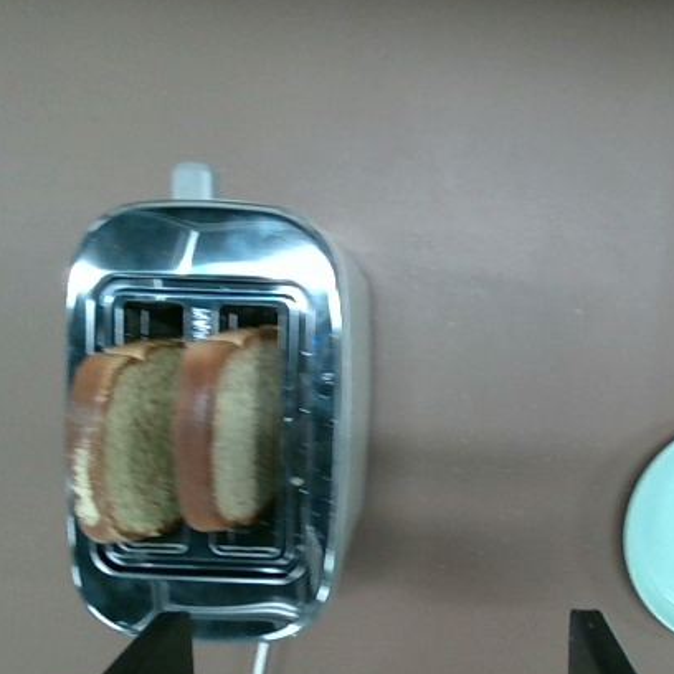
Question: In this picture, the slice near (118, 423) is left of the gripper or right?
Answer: Left

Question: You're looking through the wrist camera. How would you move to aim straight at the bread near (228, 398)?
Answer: 3.5 inches to the left; 1.6 inches up

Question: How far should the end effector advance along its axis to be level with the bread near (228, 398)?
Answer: 6.4 inches

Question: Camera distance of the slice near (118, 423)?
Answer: 12.6 inches

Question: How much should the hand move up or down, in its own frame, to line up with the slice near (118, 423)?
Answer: 1.1 inches up

